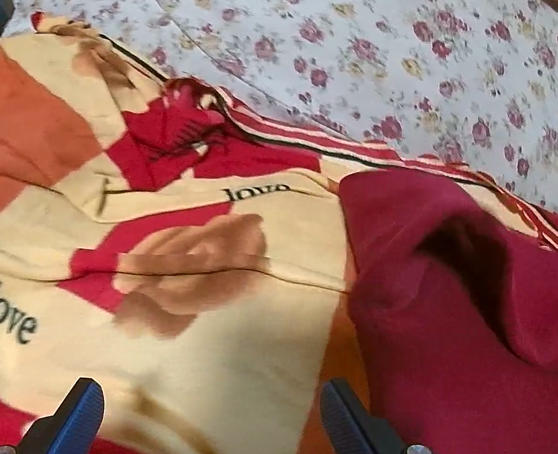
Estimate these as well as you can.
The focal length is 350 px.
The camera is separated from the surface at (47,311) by 7.1 in.
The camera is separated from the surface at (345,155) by 14.4 in.
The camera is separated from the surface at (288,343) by 7.0 in.
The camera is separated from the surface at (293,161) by 13.8 in.
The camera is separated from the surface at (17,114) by 9.7 in.
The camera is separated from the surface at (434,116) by 14.1 in.
